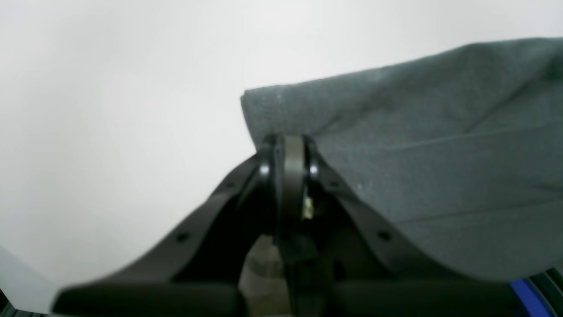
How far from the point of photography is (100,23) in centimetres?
10.6

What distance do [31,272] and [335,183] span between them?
25.2 centimetres

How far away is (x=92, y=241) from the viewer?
169 mm

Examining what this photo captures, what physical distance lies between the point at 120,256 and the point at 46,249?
5.7 cm

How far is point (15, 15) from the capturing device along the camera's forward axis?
106 millimetres

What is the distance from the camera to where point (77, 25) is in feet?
0.352

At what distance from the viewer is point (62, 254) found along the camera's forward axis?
0.177 m

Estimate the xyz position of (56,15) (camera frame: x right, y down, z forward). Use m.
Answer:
(-0.104, -0.066, 0.106)

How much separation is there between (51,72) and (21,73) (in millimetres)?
16

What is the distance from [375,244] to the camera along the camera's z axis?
6.2 cm

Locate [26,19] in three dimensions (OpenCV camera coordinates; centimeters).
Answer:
(-12.0, -6.5, 10.6)

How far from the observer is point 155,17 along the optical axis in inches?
4.03

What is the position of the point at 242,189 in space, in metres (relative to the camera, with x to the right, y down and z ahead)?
(-0.016, 0.010, 0.087)

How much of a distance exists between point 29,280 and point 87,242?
0.243 feet

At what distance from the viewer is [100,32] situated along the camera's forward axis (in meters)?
0.107

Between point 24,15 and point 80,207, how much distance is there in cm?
11.0

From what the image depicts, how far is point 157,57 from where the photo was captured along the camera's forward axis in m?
0.110
